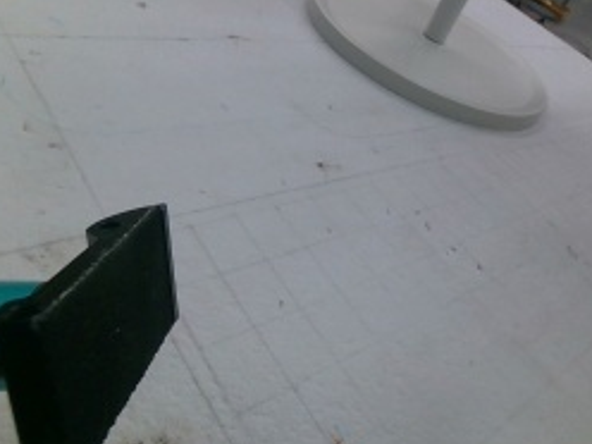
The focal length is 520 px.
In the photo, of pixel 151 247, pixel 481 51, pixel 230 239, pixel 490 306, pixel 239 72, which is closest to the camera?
pixel 151 247

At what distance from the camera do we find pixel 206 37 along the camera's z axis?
311 mm

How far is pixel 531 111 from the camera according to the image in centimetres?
37.0

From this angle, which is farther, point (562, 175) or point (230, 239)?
point (562, 175)

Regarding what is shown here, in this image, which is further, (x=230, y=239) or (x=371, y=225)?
(x=371, y=225)

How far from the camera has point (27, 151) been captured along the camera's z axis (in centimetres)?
20.1

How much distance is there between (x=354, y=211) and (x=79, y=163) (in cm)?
11.6

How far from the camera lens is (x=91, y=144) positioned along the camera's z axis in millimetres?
215

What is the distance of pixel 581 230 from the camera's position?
0.295m

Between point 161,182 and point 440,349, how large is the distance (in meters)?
0.128

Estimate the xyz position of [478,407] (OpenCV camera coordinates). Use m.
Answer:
(0.066, 0.066, 0.182)

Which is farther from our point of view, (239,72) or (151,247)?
(239,72)

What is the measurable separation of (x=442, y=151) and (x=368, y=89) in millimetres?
66

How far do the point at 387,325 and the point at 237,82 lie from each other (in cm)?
16.1

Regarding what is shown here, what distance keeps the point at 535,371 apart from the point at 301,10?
30.3cm

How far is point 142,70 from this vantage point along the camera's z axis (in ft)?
0.863

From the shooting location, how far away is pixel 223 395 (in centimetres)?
15.7

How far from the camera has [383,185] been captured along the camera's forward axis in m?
0.261

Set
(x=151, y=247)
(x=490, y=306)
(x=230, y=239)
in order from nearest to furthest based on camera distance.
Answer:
1. (x=151, y=247)
2. (x=230, y=239)
3. (x=490, y=306)

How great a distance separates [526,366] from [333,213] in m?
0.103

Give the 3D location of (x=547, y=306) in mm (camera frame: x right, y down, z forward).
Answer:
(118, 40, 234)

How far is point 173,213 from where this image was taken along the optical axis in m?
0.202

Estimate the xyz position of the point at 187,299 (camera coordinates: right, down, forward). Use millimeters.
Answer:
(-36, 26, 177)
